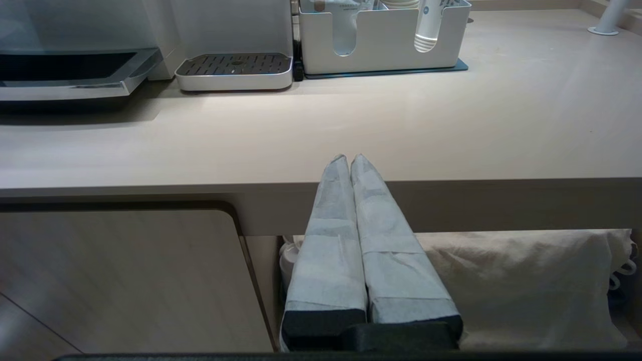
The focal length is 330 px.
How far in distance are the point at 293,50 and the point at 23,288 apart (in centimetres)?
58.5

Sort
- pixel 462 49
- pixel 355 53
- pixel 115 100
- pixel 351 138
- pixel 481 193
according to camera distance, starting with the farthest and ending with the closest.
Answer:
pixel 462 49, pixel 355 53, pixel 115 100, pixel 351 138, pixel 481 193

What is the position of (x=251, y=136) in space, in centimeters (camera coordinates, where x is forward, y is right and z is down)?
(43.5, -9.3, -6.4)

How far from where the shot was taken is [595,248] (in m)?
0.647

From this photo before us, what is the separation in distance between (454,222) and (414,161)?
0.097 metres

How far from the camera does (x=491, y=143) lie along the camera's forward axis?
41.3cm

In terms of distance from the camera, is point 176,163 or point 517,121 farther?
point 517,121

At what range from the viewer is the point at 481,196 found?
379 millimetres

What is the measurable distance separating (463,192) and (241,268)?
0.313 metres

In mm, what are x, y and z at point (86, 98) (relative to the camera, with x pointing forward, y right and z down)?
(439, -318, -117)

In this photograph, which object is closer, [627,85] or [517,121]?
[517,121]

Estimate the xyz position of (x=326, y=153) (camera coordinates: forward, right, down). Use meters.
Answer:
(0.403, 0.007, -0.038)

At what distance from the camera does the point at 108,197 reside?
0.385 meters

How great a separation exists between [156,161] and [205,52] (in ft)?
0.897

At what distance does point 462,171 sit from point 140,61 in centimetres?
47.6

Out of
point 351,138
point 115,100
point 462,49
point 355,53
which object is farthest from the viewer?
point 462,49

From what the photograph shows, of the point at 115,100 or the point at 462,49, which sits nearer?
the point at 115,100

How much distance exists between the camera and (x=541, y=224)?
416 mm

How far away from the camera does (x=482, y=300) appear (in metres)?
0.700

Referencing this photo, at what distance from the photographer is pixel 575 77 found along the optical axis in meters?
0.552

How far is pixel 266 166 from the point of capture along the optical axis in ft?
1.268

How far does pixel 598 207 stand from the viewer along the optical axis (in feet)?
1.294

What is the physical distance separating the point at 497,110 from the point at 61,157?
594mm
